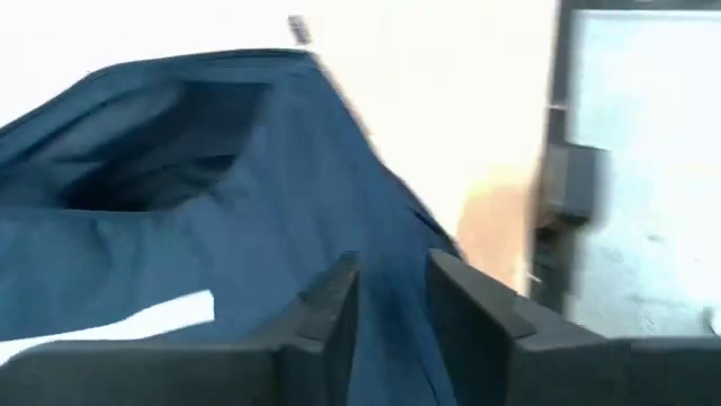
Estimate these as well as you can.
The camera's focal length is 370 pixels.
Camera-wise, the point at (465,378) or the point at (314,49), which is closer?
Answer: the point at (465,378)
Camera-wise, the point at (317,311) or the point at (522,262), which is closer?
Answer: the point at (317,311)
Camera-wise, the point at (408,116) or the point at (77,32), which is closer?
Answer: the point at (408,116)
Tell me how far into the scene the point at (487,129) sits, measured from the camera. Roughly is fine.
Answer: 0.28 m
